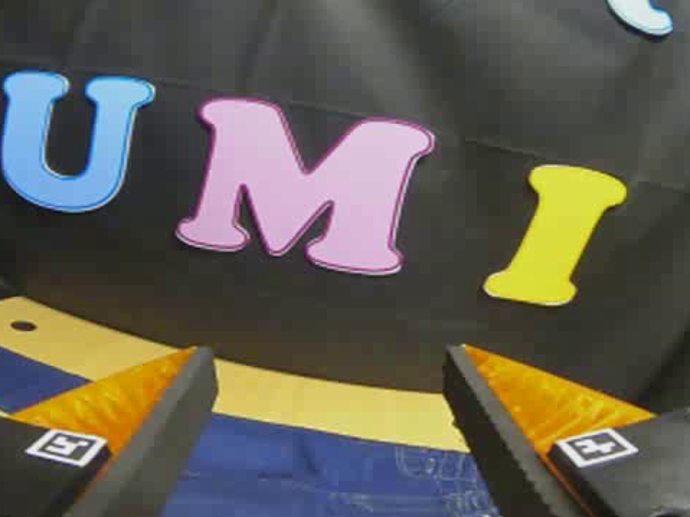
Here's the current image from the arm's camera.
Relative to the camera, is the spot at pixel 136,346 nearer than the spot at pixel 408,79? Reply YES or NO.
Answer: NO.
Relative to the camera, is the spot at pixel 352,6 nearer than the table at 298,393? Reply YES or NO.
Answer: YES.
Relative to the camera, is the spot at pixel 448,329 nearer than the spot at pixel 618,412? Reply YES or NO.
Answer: NO.
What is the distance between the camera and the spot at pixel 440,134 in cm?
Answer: 61cm.
